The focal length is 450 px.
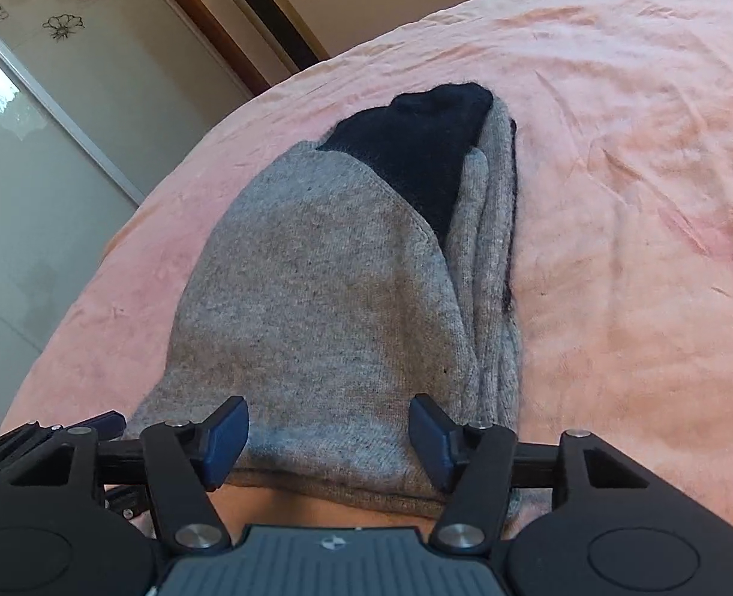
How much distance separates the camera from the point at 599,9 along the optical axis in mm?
314

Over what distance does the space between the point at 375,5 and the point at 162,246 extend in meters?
1.167

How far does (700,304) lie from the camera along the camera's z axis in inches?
4.96

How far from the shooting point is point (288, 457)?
0.154 metres

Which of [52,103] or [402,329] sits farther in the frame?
[52,103]

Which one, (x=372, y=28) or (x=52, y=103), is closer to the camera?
(x=52, y=103)

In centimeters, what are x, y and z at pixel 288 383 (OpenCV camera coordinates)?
(-3.3, 3.7, 18.8)

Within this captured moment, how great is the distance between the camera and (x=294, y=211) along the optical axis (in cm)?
24.7

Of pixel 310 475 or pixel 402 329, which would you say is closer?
pixel 310 475

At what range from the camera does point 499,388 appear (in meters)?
0.140

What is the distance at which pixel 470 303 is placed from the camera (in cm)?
16.3

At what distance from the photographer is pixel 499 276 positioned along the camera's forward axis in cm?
16.9

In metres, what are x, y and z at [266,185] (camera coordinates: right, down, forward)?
(-0.072, -0.081, 0.311)

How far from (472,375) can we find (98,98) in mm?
1226

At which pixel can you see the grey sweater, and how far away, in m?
(326, 284), 0.212 m

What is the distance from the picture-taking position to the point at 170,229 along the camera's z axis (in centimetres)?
51.1

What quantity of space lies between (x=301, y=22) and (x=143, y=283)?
109.0 cm

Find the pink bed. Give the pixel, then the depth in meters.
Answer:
(637,140), 0.192 meters

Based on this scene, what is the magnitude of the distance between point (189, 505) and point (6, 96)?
1115mm
